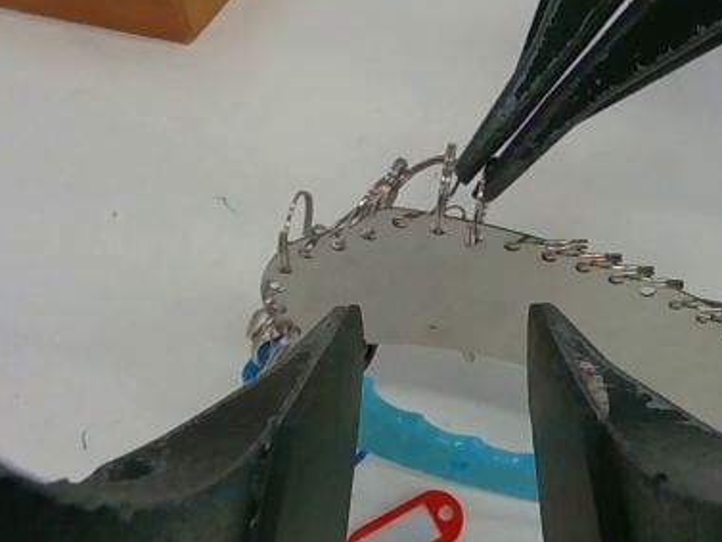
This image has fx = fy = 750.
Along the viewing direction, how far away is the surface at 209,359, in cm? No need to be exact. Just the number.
35
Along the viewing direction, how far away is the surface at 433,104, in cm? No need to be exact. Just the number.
44
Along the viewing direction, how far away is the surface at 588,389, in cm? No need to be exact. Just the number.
10
